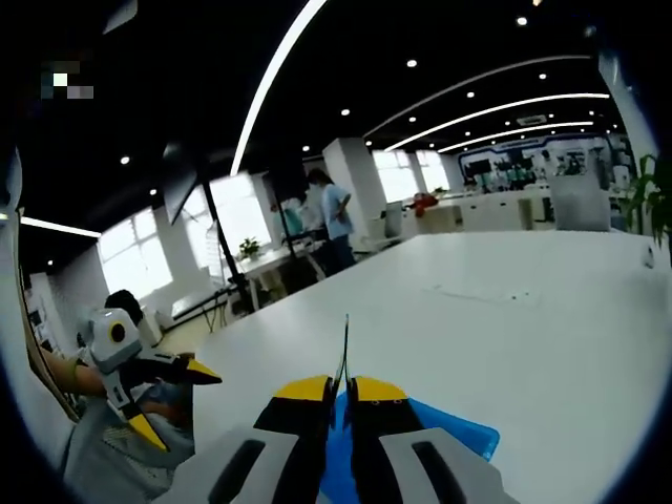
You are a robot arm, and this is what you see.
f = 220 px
Operator: Report the depth value at pixel (340,164). (Unit: meters) Just the number.
Robot: 3.72
Operator: Find the real distance, not the image one, between pixel (381,342) and pixel (213,393). (Unit: meters) Just the number.
Robot: 0.34
Operator: Is pixel (453,172) less than 10 m out from the lens? Write 1 for yes and 0 for no.
Robot: 1
